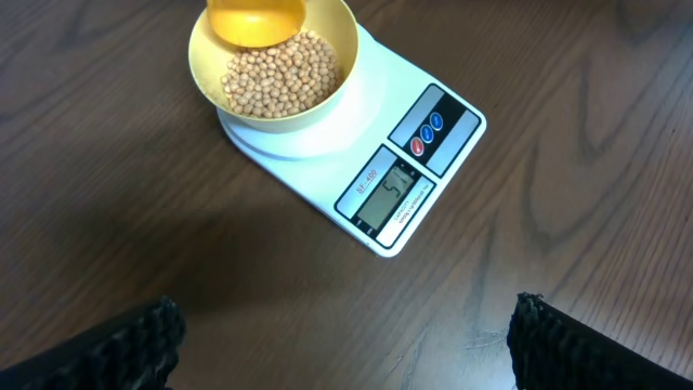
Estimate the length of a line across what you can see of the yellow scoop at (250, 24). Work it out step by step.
Real span ~ 6.5 cm
Endpoints: (210, 24), (302, 24)
Span in the image = 302 - 210 = 92 px
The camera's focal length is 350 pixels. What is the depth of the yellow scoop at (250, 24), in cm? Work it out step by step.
Distance = focal length * real span / span in the image = 350 * 6.5 / 92 = 24.7 cm
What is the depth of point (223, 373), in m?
0.255
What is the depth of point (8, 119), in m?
0.316
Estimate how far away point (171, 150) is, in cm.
30.7
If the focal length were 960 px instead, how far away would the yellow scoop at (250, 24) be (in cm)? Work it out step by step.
Distance = focal length * real span / span in the image = 960 * 6.5 / 92 = 67.8 cm
